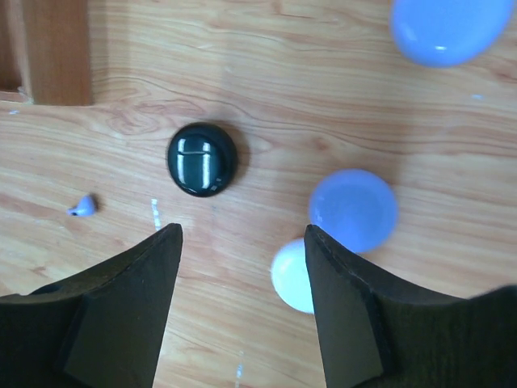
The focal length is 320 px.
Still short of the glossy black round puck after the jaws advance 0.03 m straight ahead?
yes
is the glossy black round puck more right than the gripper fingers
no
